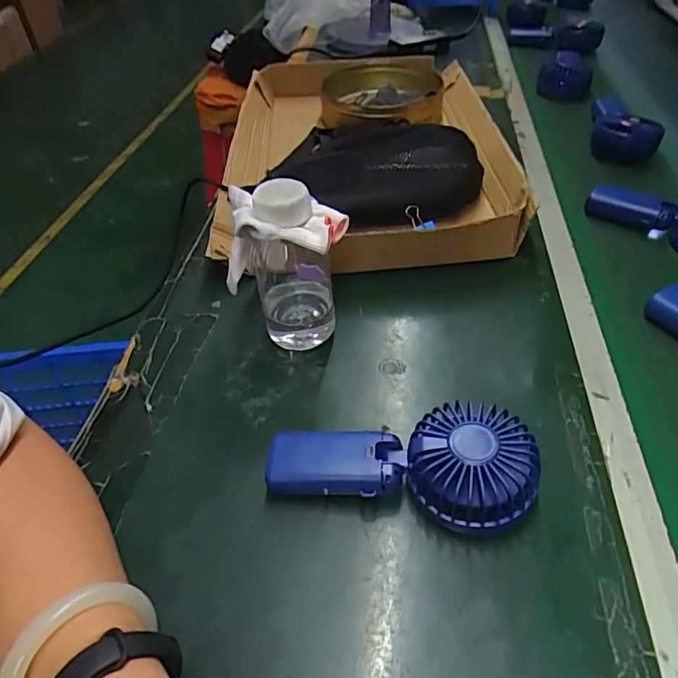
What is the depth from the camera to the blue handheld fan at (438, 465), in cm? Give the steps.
Edge pixels: (272, 437), (537, 492)
Actual size parallel to the image plane ≈ 18.9 cm
Apparent size = √((537 − 272)² + (492 − 437)²) = 271 px
Focal length ≈ 520 px
Depth = focal length × actual size / apparent size = 520 × 18.9 / 271 = 36.3 cm
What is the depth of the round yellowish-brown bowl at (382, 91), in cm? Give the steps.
Edge pixels: (320, 96), (444, 91)
Actual size parallel to the image plane ≈ 19.7 cm
Apparent size = √((444 − 320)² + (96 − 91)²) = 124 px
Depth = focal length × actual size / apparent size = 520 × 19.7 / 124 = 82.6 cm
